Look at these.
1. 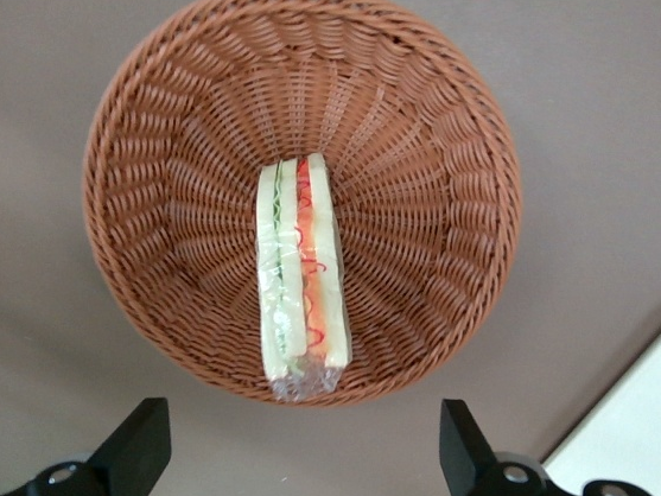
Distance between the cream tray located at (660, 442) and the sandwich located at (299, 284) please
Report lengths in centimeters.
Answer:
37.3 centimeters
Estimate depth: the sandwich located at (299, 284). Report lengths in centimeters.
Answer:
27.6 centimeters
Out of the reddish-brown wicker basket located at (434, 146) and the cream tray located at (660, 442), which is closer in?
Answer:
The reddish-brown wicker basket
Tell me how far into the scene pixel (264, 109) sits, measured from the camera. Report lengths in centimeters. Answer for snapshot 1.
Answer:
33.2 centimeters
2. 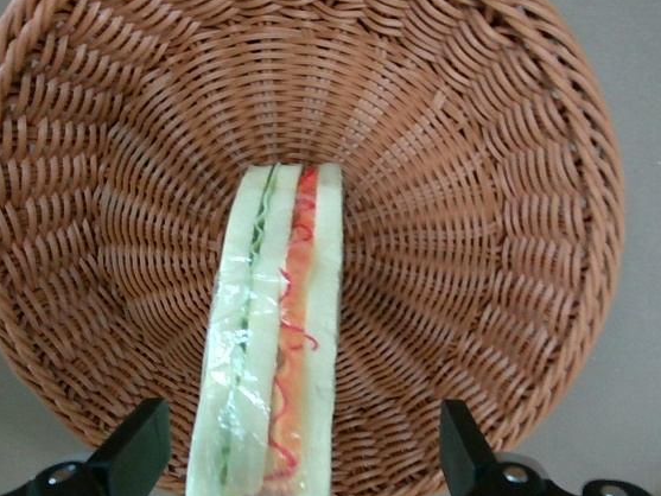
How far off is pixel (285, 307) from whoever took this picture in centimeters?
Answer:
17.5 centimeters
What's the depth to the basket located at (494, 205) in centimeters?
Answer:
23.7 centimeters
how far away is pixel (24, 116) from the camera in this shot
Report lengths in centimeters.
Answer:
20.6 centimeters
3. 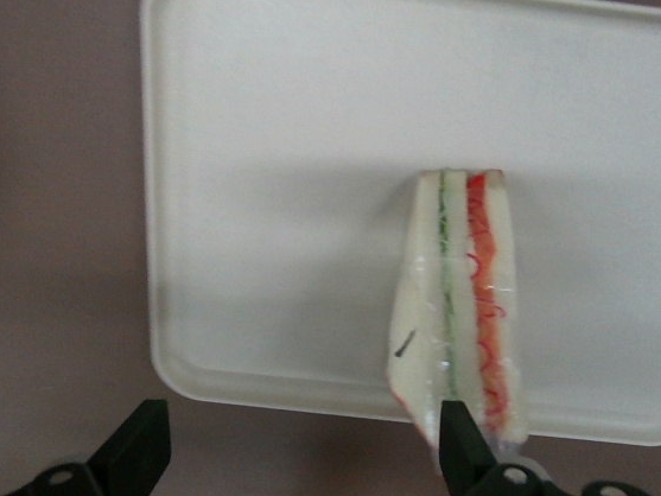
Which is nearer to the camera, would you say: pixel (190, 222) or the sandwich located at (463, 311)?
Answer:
The sandwich located at (463, 311)
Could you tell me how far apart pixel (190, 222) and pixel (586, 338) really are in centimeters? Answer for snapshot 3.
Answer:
26.6 centimeters
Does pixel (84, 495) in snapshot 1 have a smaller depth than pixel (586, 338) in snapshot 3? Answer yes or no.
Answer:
Yes
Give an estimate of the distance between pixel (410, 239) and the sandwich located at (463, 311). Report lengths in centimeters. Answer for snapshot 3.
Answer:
4.8 centimeters
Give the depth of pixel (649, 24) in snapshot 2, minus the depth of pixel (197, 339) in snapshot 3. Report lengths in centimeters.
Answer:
-9.2 centimeters
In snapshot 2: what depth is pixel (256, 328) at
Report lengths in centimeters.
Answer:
17.2 centimeters
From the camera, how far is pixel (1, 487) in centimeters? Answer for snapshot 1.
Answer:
48.3 centimeters
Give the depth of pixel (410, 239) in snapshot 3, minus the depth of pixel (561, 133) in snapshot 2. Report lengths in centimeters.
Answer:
5.4 centimeters
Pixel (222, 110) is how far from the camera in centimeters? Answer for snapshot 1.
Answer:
33.5 centimeters
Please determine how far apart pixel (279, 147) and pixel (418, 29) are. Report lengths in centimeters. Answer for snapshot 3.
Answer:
9.8 centimeters
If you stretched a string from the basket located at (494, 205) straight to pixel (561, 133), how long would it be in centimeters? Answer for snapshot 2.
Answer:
5.4 centimeters
